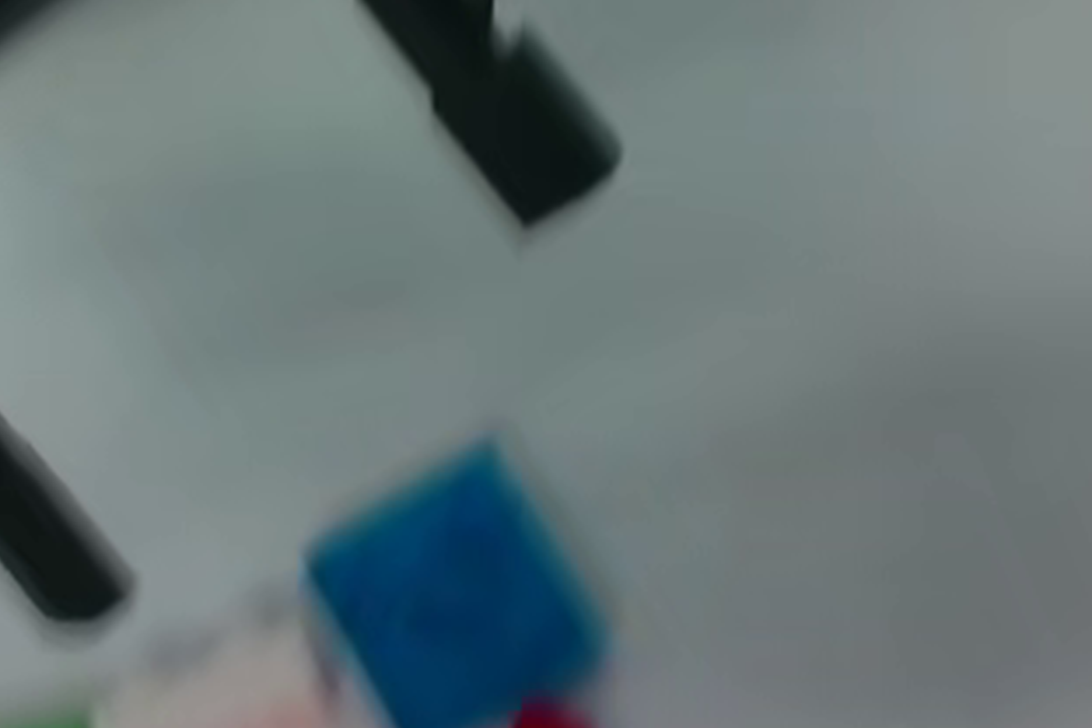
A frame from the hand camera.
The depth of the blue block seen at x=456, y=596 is 0.290 m.
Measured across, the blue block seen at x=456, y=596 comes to 0.032 m.
